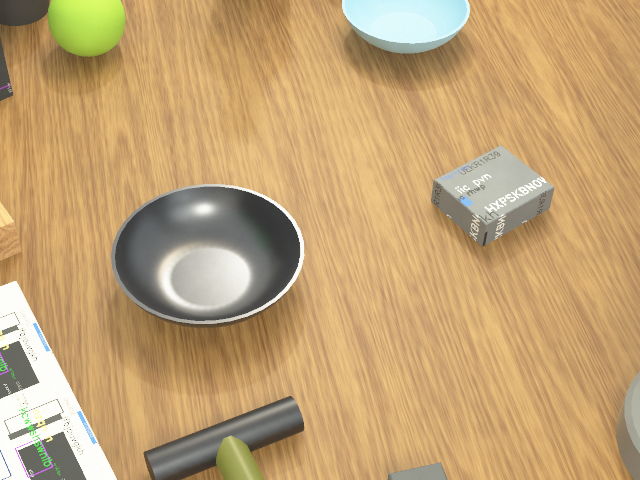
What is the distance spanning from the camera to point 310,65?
3.578 feet

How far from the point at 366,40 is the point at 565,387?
42.9 cm

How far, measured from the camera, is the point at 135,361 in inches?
32.71

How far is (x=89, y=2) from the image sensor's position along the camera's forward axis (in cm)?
104.5

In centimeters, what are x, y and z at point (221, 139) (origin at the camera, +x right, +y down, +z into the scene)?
(-9.1, -9.2, 101.0)

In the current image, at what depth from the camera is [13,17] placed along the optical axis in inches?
43.93

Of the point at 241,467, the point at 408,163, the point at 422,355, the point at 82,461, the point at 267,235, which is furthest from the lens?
the point at 408,163

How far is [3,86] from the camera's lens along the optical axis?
1.033 meters

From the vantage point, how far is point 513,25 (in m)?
1.146

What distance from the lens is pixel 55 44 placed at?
3.627 ft

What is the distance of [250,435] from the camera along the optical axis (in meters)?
0.760

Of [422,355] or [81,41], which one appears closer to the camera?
[422,355]

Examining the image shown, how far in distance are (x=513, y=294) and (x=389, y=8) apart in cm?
39.9

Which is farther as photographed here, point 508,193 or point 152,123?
point 152,123

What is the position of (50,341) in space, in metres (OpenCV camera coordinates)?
(-0.207, 0.078, 0.842)

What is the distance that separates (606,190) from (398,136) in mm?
194

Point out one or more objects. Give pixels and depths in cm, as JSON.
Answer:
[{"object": "bowl", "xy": [207, 255], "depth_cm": 90.3}]

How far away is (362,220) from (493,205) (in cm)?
11.2
